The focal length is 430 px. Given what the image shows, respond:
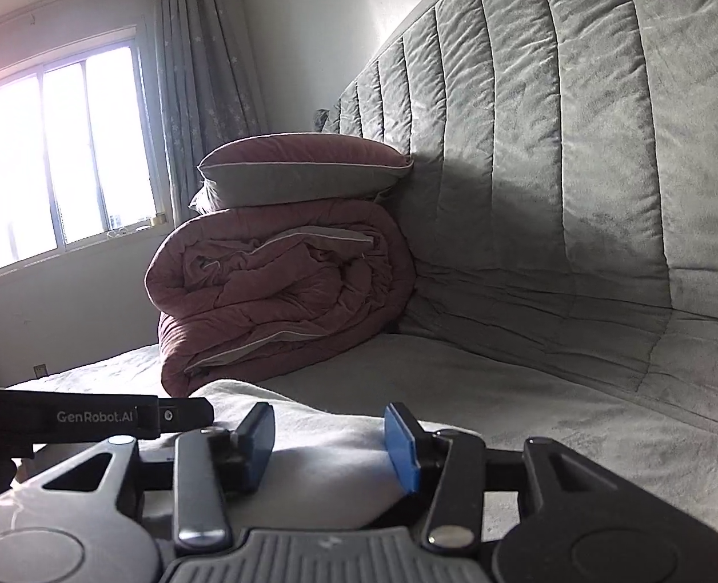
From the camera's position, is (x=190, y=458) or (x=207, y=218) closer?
(x=190, y=458)

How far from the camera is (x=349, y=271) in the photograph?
0.836 m

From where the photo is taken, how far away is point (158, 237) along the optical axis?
2.215 meters

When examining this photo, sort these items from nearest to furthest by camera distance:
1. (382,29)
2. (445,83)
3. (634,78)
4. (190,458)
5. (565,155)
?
(190,458), (634,78), (565,155), (445,83), (382,29)

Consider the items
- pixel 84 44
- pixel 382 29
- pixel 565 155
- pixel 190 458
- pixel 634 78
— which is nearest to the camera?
pixel 190 458

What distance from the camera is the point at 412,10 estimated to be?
872 mm

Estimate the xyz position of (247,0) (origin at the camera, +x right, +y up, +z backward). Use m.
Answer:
(-0.659, 1.843, -2.154)

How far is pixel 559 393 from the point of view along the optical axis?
39.3 centimetres

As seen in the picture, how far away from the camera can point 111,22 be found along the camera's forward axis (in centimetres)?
196.7

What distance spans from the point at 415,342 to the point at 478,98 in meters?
0.429

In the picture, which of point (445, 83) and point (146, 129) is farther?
point (146, 129)

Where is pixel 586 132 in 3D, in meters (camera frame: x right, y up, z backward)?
(0.286, 0.199, -0.451)

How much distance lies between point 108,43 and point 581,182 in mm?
2892

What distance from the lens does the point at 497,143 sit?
24.09 inches

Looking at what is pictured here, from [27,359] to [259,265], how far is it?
2105mm

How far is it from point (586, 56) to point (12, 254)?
2.874 metres

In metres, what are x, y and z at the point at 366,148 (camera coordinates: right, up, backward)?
(0.018, 0.287, -0.822)

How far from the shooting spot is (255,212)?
0.781 meters

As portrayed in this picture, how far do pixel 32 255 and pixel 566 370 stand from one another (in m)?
2.676

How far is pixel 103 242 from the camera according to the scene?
2109 mm

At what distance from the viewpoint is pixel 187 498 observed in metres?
0.062

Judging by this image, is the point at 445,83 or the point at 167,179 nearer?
the point at 445,83

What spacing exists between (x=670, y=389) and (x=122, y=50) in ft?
10.150
